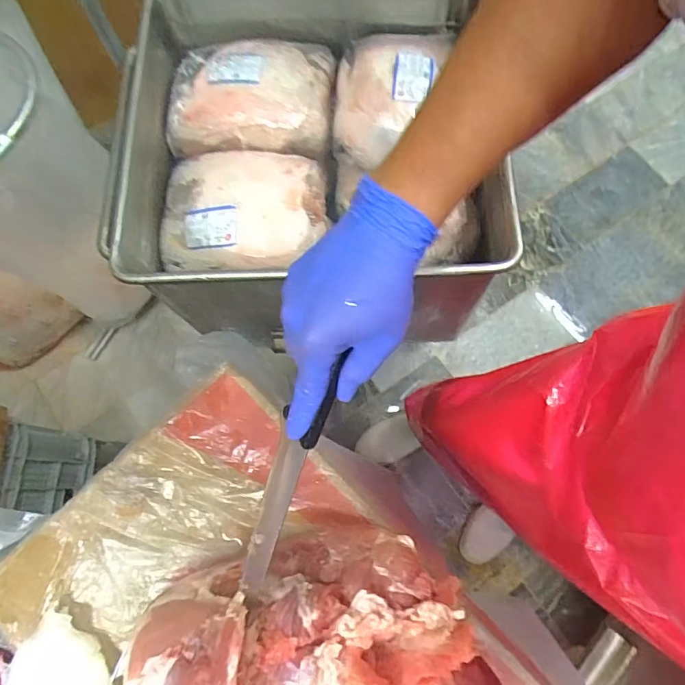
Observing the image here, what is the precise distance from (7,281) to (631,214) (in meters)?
1.67

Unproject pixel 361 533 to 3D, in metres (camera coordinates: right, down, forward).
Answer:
(0.019, 0.190, 0.476)

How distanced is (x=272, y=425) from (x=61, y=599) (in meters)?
0.29

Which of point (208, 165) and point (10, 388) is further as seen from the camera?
point (10, 388)

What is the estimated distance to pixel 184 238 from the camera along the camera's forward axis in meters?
0.87

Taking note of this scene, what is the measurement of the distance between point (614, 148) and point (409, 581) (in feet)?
5.17

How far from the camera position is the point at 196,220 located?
0.86m

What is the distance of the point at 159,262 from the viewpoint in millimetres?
873

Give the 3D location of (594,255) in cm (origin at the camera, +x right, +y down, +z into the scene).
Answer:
(76.8, -26.4, 145.6)

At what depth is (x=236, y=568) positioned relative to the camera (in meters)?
0.47

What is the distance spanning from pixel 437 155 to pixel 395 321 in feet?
0.35

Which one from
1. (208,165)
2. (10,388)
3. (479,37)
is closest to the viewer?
(479,37)

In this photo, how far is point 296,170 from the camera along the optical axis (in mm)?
878

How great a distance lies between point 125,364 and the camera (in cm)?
138.8

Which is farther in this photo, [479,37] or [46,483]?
[46,483]

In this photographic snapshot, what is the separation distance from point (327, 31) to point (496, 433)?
851 mm

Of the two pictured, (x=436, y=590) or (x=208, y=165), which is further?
(x=208, y=165)

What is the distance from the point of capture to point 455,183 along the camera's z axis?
0.29m

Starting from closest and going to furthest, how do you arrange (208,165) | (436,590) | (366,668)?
(366,668), (436,590), (208,165)

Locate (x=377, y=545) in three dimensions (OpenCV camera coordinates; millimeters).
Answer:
(33, 190, 446)

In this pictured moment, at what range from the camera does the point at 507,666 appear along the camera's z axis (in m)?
0.52

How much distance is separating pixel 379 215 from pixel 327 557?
0.33 meters

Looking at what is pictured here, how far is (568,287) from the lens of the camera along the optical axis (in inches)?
57.10
